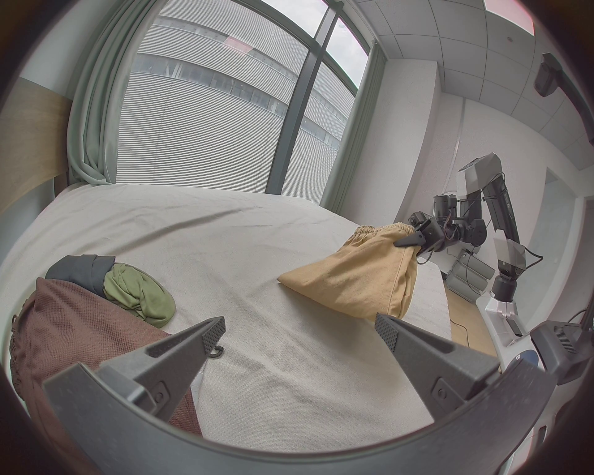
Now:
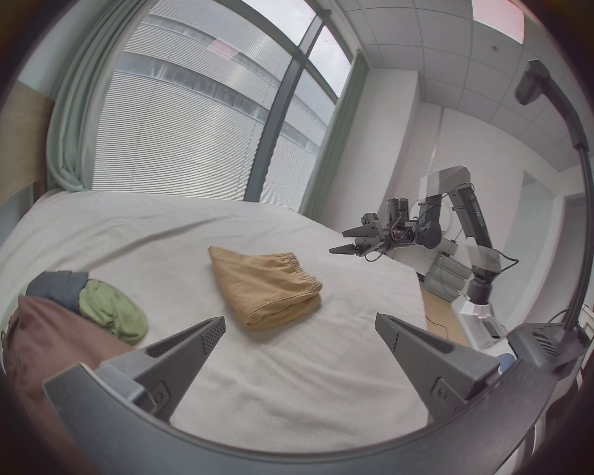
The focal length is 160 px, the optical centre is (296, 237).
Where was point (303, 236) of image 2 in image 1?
[326, 228]
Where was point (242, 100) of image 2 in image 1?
[259, 95]
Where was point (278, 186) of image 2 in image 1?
[299, 180]
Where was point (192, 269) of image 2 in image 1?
[220, 256]
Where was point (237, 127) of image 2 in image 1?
[257, 121]
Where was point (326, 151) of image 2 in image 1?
[346, 144]
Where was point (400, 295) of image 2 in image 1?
[425, 289]
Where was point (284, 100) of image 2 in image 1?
[303, 94]
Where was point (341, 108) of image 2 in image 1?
[361, 101]
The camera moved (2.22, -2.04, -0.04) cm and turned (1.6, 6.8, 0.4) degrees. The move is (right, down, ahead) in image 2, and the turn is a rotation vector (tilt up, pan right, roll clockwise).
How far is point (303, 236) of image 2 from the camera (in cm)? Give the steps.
Same point in image 1: (326, 228)
Lens distortion: small
Without the rotation = (326, 228) rotated by (-1.6, -6.8, -0.4) degrees = (307, 232)
Disparity in x = 307 − 303 = 4 px, too small to triangulate
Estimated depth ≈ 91.6 cm
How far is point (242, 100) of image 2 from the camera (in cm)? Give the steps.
Same point in image 1: (259, 95)
Lens distortion: too large to triangulate
Estimated depth ≈ 101.7 cm
